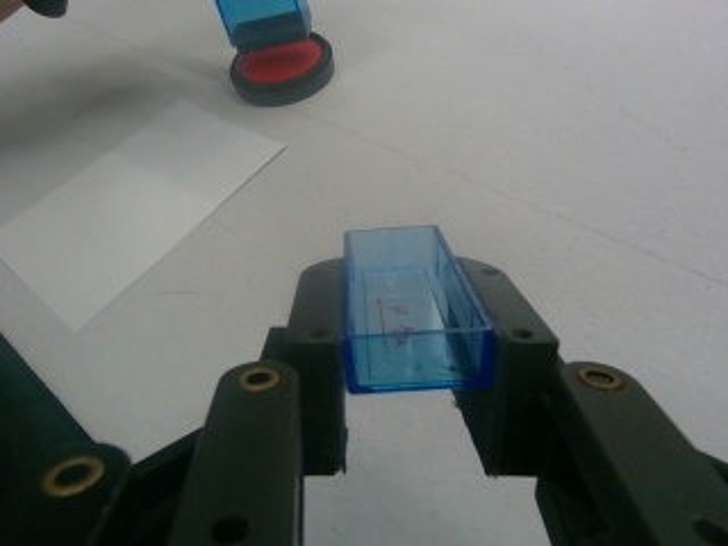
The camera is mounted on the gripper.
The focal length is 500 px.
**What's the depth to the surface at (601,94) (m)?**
Approximately 0.274 metres.

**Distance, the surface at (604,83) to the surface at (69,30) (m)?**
Somewhere around 0.427 metres.

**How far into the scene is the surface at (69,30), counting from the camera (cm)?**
The camera is 41.9 centimetres from the surface at (69,30).

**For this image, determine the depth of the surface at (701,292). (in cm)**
Close to 19.7 centimetres.

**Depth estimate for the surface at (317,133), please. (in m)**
0.289 metres or so.

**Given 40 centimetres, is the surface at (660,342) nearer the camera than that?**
yes

